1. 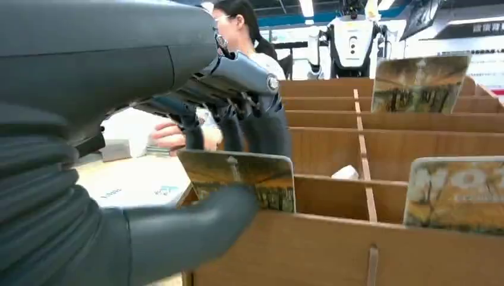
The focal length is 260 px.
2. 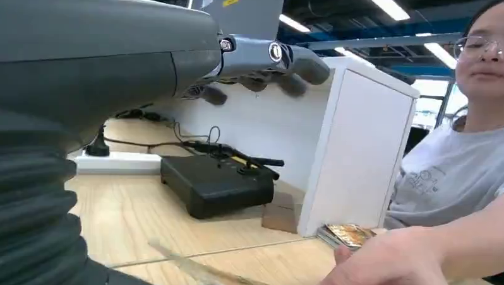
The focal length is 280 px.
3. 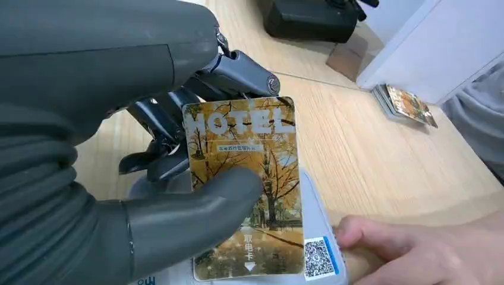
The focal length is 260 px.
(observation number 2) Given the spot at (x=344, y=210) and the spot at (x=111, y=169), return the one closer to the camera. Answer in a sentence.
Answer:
Looking at the spot at (x=344, y=210) and the spot at (x=111, y=169), what sits nearer the lens is the spot at (x=344, y=210).
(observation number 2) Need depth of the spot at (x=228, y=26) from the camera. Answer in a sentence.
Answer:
The distance from the camera to the spot at (x=228, y=26) is 60.0 centimeters.
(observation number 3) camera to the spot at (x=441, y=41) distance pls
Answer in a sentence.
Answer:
Relative to the camera, the spot at (x=441, y=41) sits at a depth of 31.0 centimeters.
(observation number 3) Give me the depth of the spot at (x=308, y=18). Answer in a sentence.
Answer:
The distance between the lens and the spot at (x=308, y=18) is 33.0 centimeters.
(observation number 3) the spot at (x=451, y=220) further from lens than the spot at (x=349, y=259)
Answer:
yes
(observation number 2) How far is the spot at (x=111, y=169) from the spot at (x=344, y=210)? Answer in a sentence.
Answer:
Measured point to point, the spot at (x=111, y=169) and the spot at (x=344, y=210) are 37.7 centimeters apart.
